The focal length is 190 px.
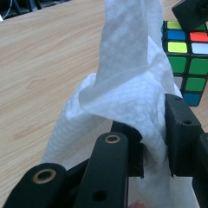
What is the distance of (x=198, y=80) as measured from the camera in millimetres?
143

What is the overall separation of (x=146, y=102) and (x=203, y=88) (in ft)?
0.313

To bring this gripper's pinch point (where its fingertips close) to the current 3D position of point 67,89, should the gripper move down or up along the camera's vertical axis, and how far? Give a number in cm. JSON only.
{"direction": "up", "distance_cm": 2.3}

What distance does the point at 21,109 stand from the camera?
0.197 metres

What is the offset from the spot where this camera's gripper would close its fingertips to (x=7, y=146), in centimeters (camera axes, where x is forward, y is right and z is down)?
(6.0, -10.7, 2.8)

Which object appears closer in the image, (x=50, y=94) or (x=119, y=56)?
(x=119, y=56)

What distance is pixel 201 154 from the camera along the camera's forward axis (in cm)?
6.4

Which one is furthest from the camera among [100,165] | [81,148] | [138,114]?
[81,148]

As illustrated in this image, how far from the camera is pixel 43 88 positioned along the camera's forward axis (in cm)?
21.3

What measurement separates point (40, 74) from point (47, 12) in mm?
175

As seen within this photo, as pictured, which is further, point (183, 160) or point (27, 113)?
point (27, 113)

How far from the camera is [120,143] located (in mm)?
69

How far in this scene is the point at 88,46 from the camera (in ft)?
0.853

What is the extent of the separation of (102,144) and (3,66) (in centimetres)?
22.7

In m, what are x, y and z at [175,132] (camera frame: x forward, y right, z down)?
(0.075, 0.030, 0.012)

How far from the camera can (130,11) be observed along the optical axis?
7.7 centimetres

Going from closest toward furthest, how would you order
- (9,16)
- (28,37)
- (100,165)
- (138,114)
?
1. (100,165)
2. (138,114)
3. (28,37)
4. (9,16)

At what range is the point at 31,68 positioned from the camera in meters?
0.241

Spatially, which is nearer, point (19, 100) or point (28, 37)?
point (19, 100)

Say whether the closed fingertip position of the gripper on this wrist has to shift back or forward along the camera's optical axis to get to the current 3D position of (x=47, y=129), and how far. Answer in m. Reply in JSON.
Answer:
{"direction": "forward", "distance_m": 0.065}

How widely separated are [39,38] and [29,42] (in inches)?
0.54

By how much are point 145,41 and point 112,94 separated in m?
0.029

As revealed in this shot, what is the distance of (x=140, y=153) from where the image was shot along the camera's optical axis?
7.9 centimetres

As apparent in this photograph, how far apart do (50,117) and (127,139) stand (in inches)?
4.99

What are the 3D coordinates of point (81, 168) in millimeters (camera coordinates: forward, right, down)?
(71, -8, 24)

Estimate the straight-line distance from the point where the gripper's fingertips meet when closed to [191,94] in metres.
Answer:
0.069

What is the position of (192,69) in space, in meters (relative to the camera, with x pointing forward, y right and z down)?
(0.137, 0.069, -0.027)
